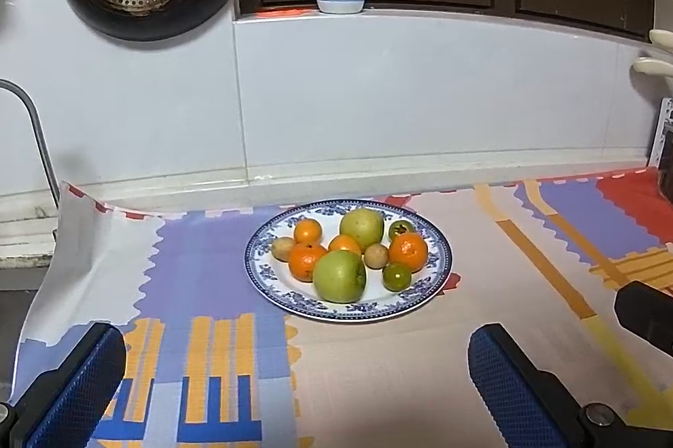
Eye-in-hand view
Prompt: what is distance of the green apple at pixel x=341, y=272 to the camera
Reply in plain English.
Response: 363 millimetres or so.

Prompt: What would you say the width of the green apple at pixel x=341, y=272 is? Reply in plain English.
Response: My estimate is 48 millimetres.

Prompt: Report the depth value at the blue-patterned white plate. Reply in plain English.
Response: 414 millimetres from the camera.

